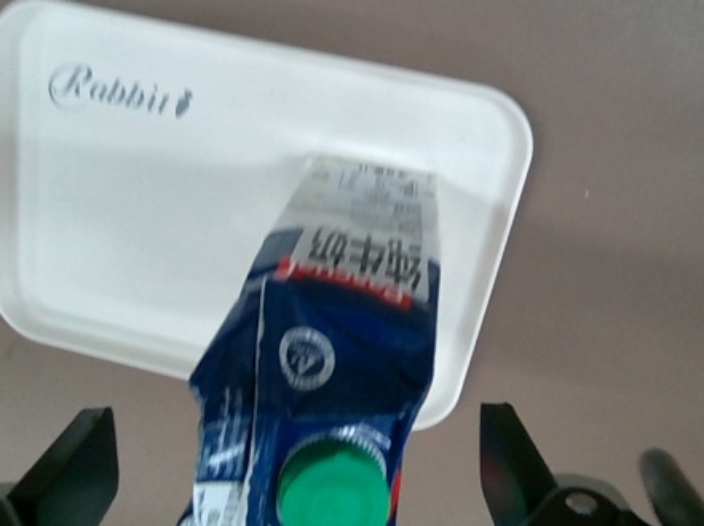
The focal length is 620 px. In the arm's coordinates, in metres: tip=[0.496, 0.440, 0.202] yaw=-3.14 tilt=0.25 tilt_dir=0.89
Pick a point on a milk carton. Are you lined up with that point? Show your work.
Milk carton: pixel (328, 364)
Spot straight below the gripper: (298, 415)
Gap right in the image ≈ 0.005 m
Gap up in the image ≈ 0.006 m
Image right, in the arm's axes = (cos(yaw), sin(yaw)) = (cos(-3.14), sin(-3.14)) = (-1.000, -0.002)
Image up, in the arm's axes = (-sin(yaw), cos(yaw)) = (0.002, -1.000)
Move = gap right × image right + gap up × image up = 0.005 × (-1.000, -0.002) + 0.006 × (0.002, -1.000) = (-0.005, -0.006) m
New position = tip + move = (0.496, 0.440) + (-0.005, -0.006) = (0.491, 0.434) m
Distance to move = √((-0.005)² + (-0.006)²) = 0.008 m
Lined up (within 0.02 m)? 0.008 < 0.02, so yes
